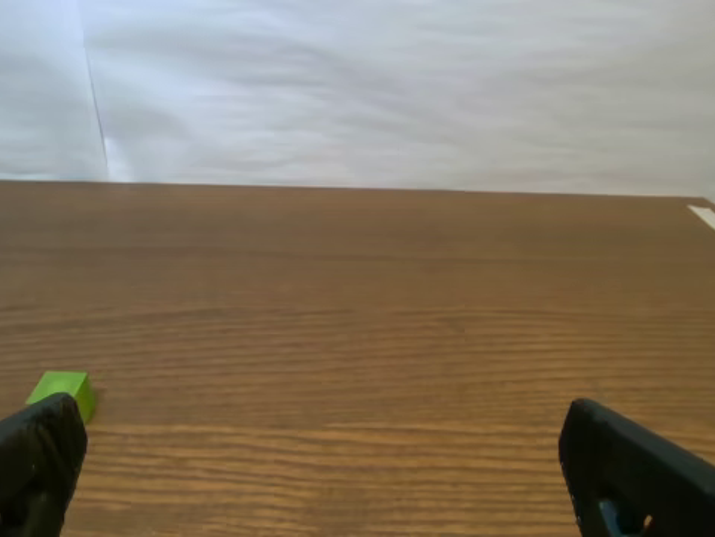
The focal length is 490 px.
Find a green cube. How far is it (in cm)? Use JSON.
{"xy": [58, 381], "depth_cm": 30.4}
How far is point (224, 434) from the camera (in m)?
0.305
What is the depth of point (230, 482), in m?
0.277
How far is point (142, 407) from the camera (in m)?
0.320
